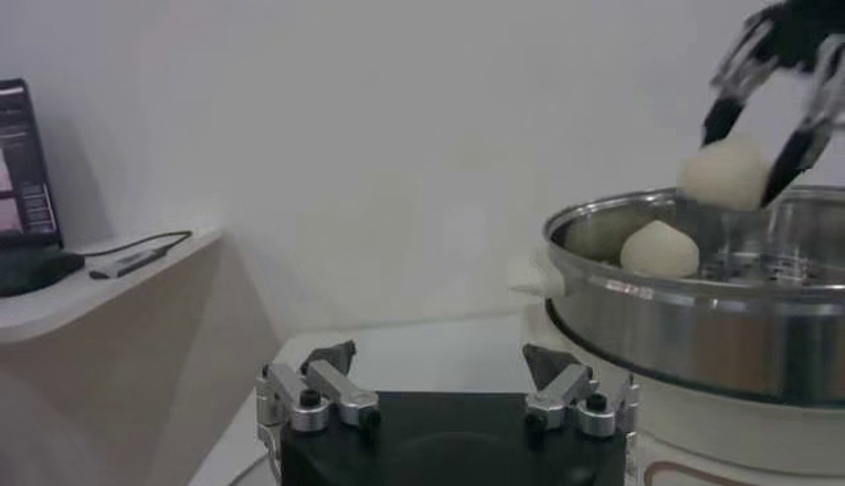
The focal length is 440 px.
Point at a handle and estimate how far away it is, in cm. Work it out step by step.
Position in the image: (535, 277)
Edge pixels: (507, 273), (560, 273)
Size in the image = 560 - 507 = 53 px
Real size ~ 4.7 cm
Depth = focal length * real size / size in the image = 440 * 4.7 / 53 = 39.0 cm
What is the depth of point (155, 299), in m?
0.730
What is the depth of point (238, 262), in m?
0.706
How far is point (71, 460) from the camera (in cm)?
81.3
